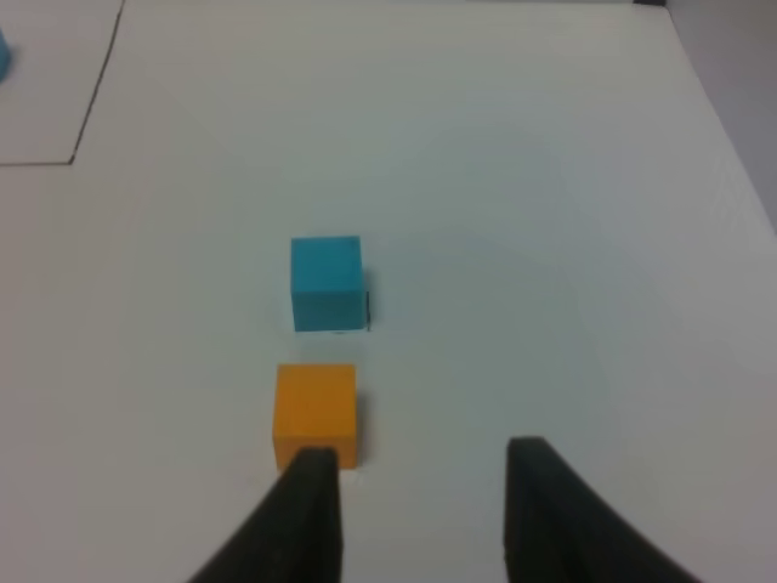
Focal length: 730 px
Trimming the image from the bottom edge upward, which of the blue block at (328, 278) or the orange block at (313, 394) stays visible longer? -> The blue block.
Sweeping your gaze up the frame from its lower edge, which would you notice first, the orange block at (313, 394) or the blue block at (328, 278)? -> The orange block.
